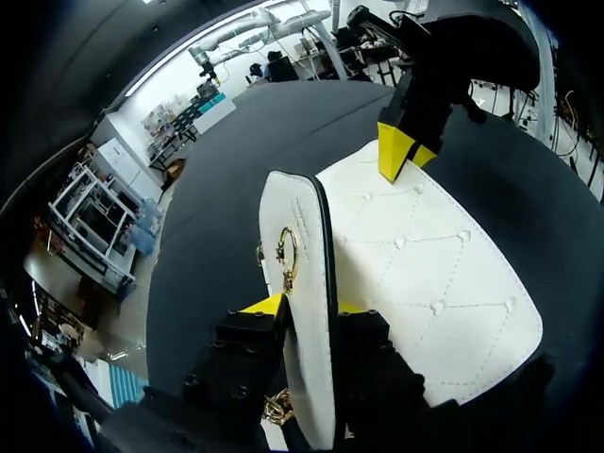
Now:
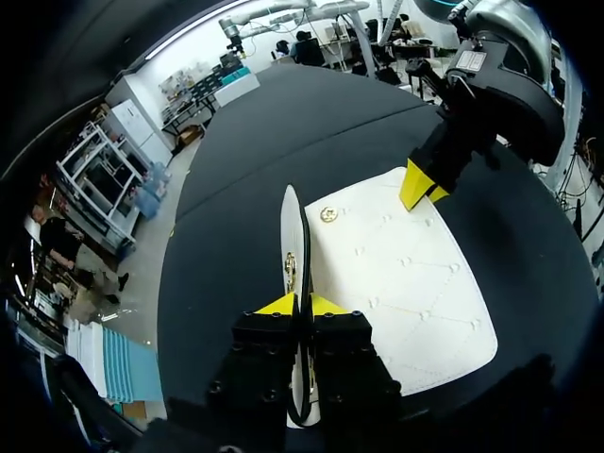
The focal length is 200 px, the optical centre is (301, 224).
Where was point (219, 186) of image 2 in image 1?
[201, 204]
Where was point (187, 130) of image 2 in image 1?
[173, 164]
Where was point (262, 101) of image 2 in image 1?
[239, 120]
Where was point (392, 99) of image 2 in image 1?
[363, 92]
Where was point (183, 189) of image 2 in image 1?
[168, 214]
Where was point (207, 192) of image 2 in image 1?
[190, 213]
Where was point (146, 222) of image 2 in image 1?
[144, 259]
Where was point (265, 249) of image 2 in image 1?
[248, 256]
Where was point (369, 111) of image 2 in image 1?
[342, 106]
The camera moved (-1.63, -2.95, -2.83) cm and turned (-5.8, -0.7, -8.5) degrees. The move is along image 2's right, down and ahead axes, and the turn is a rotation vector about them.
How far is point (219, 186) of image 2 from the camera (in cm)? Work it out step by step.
In image 1: (201, 204)
Lens distortion: too large to triangulate
Depth ≈ 42.3 cm
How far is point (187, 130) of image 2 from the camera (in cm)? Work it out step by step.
In image 1: (173, 164)
Lens distortion: too large to triangulate
Depth ≈ 411.1 cm
